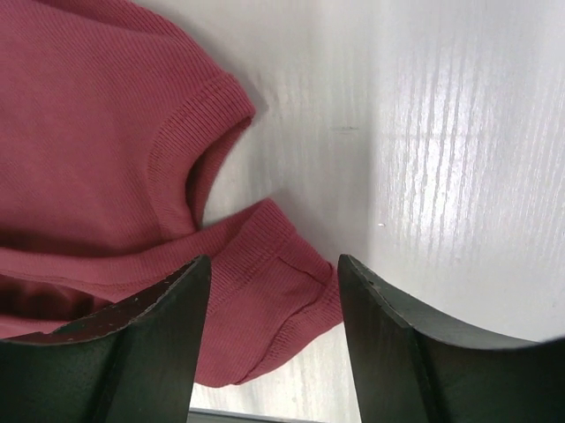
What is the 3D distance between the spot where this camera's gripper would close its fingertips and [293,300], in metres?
0.022

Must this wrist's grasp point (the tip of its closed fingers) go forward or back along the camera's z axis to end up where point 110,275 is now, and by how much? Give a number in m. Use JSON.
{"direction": "forward", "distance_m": 0.022}

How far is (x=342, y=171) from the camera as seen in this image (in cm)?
15.4

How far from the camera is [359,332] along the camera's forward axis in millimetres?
113

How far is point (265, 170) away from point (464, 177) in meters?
0.087

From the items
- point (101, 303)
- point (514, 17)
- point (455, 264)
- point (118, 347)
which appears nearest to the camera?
point (118, 347)

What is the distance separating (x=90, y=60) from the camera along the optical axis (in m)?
0.134

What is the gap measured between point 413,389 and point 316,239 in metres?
0.102

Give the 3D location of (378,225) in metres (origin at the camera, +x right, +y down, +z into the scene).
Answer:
(0.044, 0.005, 0.160)

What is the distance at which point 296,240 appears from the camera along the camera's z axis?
0.150m

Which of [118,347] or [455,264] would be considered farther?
[455,264]

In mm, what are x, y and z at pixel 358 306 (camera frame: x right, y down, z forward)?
(25, 30, 113)

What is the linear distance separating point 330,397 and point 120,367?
16.8 cm

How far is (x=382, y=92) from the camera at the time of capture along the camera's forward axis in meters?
0.141

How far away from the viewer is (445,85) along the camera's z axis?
136mm

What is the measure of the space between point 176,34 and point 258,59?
3.4 cm

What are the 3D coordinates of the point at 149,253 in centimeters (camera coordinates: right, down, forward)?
(-6.5, 1.9, 17.0)

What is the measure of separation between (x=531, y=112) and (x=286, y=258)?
0.114 meters

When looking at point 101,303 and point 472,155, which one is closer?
point 472,155

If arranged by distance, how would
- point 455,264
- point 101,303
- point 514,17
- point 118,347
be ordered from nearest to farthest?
1. point 118,347
2. point 514,17
3. point 455,264
4. point 101,303

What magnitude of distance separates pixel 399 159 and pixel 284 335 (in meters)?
0.096

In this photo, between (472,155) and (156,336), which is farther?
(472,155)

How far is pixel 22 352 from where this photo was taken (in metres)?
0.042

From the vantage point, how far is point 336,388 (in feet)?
0.649

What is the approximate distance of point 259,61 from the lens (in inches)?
5.69

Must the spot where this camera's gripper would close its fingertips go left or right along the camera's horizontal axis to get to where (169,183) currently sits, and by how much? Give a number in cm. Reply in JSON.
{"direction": "left", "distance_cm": 4.6}

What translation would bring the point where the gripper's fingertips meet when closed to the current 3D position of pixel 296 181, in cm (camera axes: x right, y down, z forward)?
(1.0, -3.5, 1.1)
